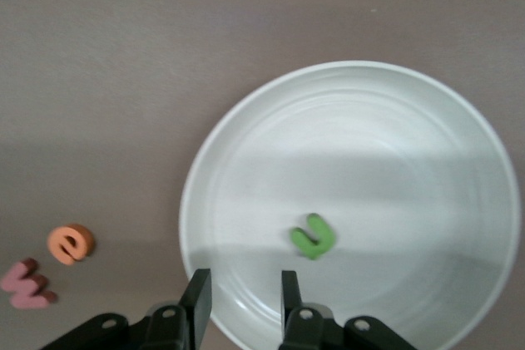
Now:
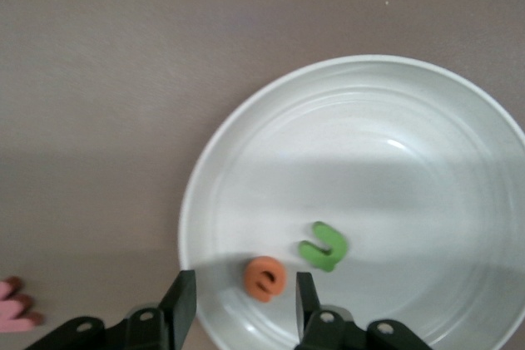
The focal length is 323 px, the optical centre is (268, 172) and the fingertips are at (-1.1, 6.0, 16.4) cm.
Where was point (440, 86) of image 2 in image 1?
[419, 90]
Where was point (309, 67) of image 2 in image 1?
[299, 71]
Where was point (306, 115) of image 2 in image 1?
[298, 114]
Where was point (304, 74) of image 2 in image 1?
[296, 77]
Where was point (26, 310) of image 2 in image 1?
[41, 289]
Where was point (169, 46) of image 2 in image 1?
[171, 49]
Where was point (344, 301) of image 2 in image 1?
[330, 287]
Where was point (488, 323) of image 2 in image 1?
[461, 306]
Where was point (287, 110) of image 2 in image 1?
[280, 109]
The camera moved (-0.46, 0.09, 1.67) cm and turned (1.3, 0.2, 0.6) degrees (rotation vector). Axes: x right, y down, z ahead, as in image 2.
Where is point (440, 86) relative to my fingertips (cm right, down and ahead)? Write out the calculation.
In image 1: (419, 90)
Lens distortion: small
Without the rotation = (419, 90) rotated by (-1.3, -0.2, -0.6) degrees = (416, 96)
Disparity in x = 416 − 440 = -24 px
Pixels from centre = 416 − 268 = 148 px
Depth = (focal length × move right − pixels from centre × move ahead) / disparity = (323 × (-0.46) − 148 × 1.67) / (-24) = (-148.58 − 247.16) / (-24) = -395.74 / (-24) = 16.5 cm
Right of the camera = (x − centre x) × depth / focal length = (440 − 268) × 16.5 / 323 = 8.8 cm
Down from the camera = (y − centre y) × depth / focal length = (86 − 172) × 16.5 / 323 = -4.4 cm
From the fingertips = (right, down, depth) − fingertips = (8.8, -4.4, 16.5) − (-1.1, 6.0, 16.4) = (9.9, -10.4, 0.1) cm
If I closed now, would that point be between the fingertips? no
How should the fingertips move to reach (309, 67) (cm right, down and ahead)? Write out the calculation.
In image 1: (299, 71)
Lens distortion: small
Without the rotation = (299, 71) rotated by (-1.3, -0.2, -0.6) degrees = (297, 79)
Disparity in x = 297 − 309 = -12 px
Pixels from centre = 297 − 268 = 29 px
Depth = (focal length × move right − pixels from centre × move ahead) / disparity = (323 × (-0.46) − 29 × 1.67) / (-12) = (-148.58 − 48.43) / (-12) = -197.01 / (-12) = 16.4 cm
Right of the camera = (x − centre x) × depth / focal length = (309 − 268) × 16.4 / 323 = 2.1 cm
Down from the camera = (y − centre y) × depth / focal length = (67 − 172) × 16.4 / 323 = -5.3 cm
From the fingertips = (right, down, depth) − fingertips = (2.1, -5.3, 16.4) − (-1.1, 6.0, 16.4) = (3.2, -11.3, 0.0) cm
If I closed now, would that point be between the fingertips? no
